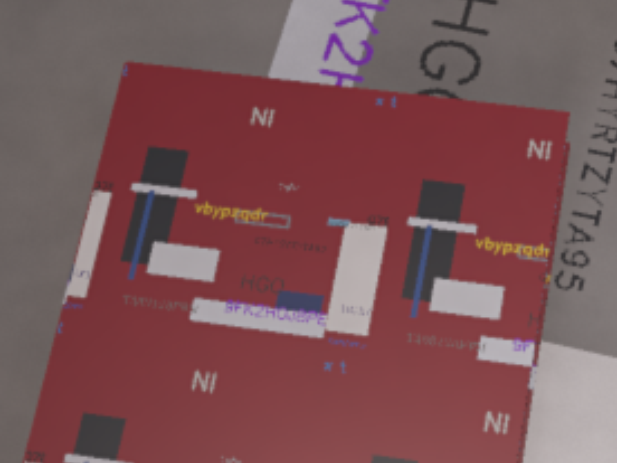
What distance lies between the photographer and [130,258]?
600 mm

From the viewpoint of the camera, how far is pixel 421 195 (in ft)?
1.950

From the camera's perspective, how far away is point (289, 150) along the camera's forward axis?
60.7cm

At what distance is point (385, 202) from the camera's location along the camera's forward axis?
1.952 feet

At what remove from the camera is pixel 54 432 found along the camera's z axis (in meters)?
0.581

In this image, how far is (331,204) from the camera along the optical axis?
0.597 meters

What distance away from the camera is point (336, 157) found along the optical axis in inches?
23.75

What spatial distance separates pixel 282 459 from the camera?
0.568 meters

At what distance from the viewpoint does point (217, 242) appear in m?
0.598
